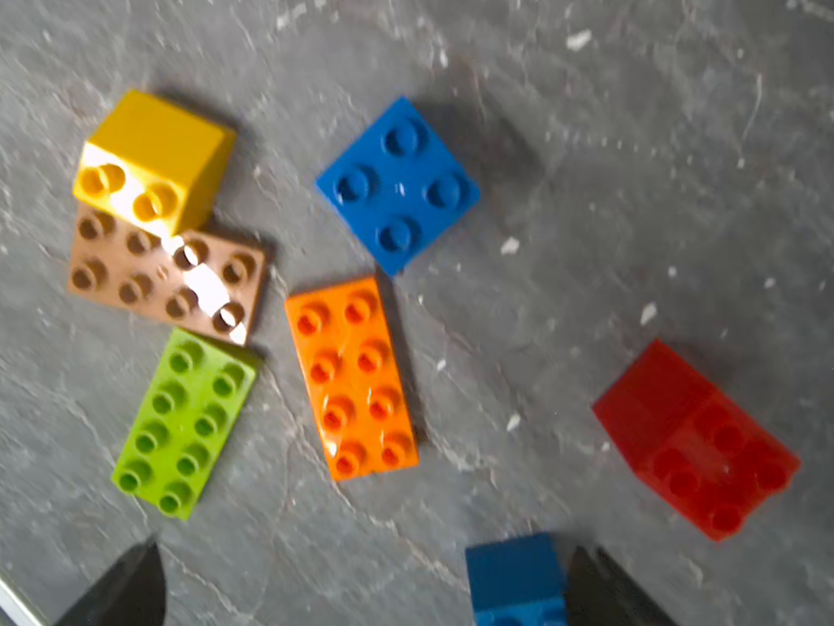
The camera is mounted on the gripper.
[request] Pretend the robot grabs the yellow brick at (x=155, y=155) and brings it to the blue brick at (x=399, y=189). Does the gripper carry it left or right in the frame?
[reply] Right
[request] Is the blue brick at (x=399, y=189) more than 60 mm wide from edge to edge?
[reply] No
